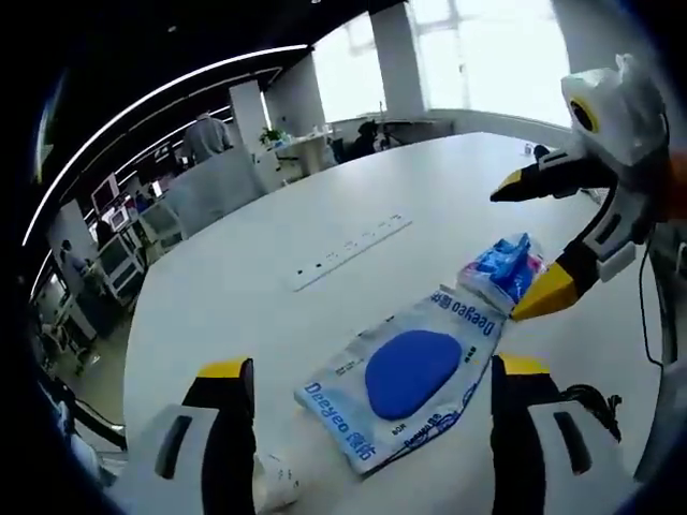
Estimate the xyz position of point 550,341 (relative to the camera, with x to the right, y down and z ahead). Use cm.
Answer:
(22.2, 9.3, 19.2)

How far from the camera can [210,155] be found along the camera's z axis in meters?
1.712

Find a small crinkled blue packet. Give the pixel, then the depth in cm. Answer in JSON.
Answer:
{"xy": [502, 266], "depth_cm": 27.0}

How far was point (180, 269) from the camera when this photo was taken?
1.588ft

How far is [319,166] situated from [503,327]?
384.3 cm

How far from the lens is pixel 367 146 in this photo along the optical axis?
2327 mm

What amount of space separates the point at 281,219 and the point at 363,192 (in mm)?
236

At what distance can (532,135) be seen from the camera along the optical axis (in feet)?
4.684

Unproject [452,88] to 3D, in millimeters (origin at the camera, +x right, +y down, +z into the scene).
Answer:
(975, -1946, 1820)

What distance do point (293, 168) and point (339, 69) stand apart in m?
2.269

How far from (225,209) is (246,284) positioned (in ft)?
2.482

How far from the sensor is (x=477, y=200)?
484 mm

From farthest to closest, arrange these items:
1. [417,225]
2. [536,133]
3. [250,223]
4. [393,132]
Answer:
[393,132] → [536,133] → [250,223] → [417,225]

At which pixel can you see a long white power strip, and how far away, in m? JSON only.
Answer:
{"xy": [354, 252], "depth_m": 0.394}

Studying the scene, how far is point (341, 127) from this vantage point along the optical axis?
2446 millimetres

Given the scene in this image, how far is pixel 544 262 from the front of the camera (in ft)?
0.905

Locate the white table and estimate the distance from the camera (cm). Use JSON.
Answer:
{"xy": [236, 290], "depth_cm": 36.9}

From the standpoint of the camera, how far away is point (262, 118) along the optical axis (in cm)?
417.1

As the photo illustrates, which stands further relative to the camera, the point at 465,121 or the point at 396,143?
the point at 396,143

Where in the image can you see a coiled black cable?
[585,402]

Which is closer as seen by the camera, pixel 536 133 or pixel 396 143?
pixel 536 133
